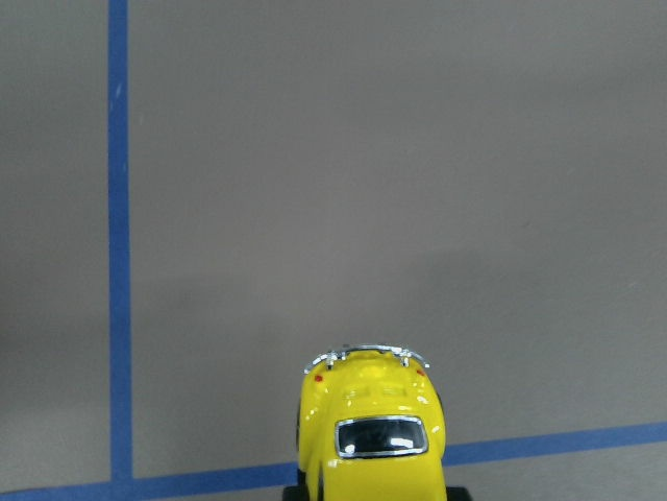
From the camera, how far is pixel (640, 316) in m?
Estimated at 0.268 m.
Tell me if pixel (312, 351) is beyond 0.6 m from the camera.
no
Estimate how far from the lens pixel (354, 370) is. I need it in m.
Looks like 0.144 m.
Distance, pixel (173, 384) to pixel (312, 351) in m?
0.071 m or so.
